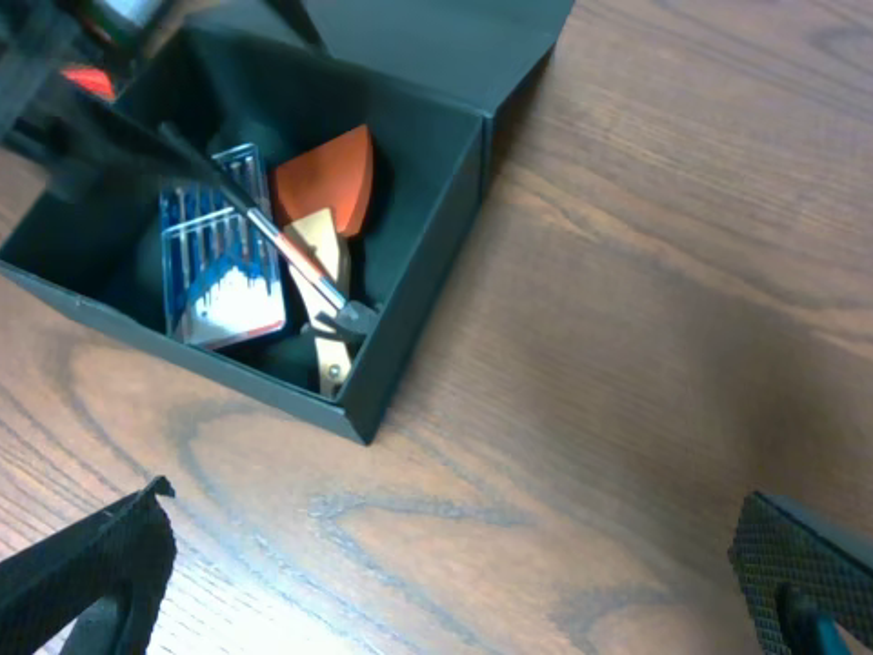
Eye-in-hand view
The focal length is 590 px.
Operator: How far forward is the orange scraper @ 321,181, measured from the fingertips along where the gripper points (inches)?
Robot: 11.6
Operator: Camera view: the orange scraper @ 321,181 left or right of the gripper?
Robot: left
